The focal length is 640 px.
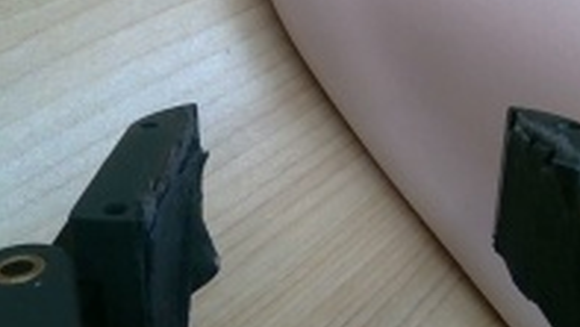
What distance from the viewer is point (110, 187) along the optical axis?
81mm

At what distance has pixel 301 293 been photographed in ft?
0.556

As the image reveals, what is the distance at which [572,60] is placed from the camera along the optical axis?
145 mm

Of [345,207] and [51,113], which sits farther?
[345,207]

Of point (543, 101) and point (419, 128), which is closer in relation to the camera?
point (543, 101)

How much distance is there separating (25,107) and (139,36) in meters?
0.036

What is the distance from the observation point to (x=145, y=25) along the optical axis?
0.174 metres

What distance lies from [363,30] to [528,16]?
0.135 feet

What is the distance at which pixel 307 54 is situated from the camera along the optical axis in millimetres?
183

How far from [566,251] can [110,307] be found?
0.060 meters

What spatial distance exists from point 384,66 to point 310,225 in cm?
4.7

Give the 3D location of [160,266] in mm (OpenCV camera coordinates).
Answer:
(-16, 13, 80)

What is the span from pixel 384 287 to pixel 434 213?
25 millimetres

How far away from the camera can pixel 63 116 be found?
15.8 cm

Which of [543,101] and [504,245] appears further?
[543,101]

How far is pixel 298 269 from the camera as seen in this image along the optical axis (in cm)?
17.1

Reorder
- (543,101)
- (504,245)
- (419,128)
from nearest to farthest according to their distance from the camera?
(504,245) → (543,101) → (419,128)

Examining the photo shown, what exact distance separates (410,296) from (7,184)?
110 millimetres

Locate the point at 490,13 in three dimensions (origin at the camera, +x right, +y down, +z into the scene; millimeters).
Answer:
(48, -36, 152)

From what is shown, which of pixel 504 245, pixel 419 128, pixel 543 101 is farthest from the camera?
pixel 419 128

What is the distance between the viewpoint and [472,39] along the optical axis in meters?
0.154

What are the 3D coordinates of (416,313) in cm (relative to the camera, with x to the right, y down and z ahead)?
(3.6, 4.2, 18.1)

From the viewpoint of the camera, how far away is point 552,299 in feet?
0.298
